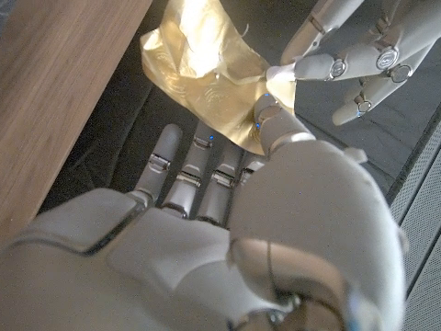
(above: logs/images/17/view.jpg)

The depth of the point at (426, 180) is 47.5 inches.
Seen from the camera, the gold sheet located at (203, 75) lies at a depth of 5.1 inches.
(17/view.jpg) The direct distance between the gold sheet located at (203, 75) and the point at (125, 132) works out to 18.1 inches.
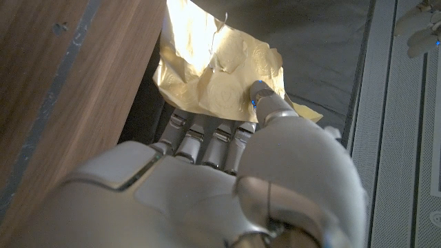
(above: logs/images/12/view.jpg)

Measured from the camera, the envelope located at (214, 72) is 5.0 inches away.
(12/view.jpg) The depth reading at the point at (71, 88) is 9.5 inches.
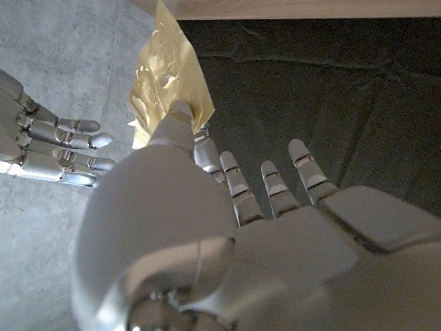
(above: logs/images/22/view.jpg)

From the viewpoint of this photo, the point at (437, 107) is 14.0 inches away.
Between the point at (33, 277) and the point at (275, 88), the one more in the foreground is the point at (275, 88).
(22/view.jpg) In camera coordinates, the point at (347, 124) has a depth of 17.4 inches.
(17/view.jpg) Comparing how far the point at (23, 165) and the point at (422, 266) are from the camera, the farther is the point at (422, 266).
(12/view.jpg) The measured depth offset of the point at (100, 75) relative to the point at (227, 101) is 6.6 inches.
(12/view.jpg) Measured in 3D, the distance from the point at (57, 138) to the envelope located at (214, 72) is 11.3 inches.
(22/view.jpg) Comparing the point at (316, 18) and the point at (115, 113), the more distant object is the point at (115, 113).
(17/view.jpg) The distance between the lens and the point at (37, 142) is 14.9 inches.
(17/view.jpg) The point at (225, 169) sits 5.1 inches from the camera.
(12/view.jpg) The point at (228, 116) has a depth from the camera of 5.0 inches.
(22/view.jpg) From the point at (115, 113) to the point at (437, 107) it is 39.0 inches.
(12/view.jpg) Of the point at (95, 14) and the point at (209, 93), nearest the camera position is the point at (209, 93).
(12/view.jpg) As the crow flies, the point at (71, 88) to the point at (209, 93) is 10.1 inches.
